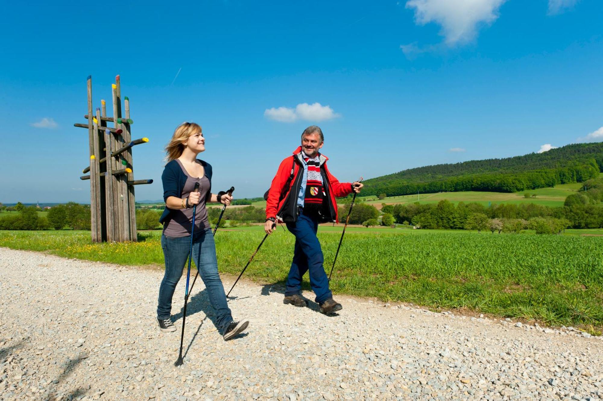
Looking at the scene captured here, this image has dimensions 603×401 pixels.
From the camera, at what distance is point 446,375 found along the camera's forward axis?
2.94 m

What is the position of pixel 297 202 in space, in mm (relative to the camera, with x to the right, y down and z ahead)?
(-57, 25, 4824)

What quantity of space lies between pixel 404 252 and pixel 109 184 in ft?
32.9

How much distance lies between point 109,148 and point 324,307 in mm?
10684

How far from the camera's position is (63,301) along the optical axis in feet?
18.0

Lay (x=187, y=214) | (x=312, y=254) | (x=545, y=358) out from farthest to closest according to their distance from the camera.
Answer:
(x=312, y=254)
(x=187, y=214)
(x=545, y=358)

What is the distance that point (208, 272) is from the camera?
4.00 metres

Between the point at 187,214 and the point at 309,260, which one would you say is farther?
the point at 309,260

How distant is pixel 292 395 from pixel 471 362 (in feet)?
5.54

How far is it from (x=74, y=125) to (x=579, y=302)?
48.3 feet

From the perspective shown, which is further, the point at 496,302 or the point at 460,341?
the point at 496,302

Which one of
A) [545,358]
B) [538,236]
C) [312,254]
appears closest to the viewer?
[545,358]

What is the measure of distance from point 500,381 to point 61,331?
15.3 ft

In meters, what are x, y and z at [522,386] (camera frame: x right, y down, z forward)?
(1.75, 1.47, 2.74)

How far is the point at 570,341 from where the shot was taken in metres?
3.71

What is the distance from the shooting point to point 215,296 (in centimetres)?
396

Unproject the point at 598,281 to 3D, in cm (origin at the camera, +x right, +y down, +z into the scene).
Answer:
(471, 129, 548)

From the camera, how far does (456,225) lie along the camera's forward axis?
37.0 meters

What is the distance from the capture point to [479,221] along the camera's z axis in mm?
35500

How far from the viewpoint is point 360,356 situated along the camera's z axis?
11.0 feet

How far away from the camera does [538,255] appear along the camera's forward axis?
25.5 feet

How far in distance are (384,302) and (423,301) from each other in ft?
1.86

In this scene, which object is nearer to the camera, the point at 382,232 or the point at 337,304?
the point at 337,304
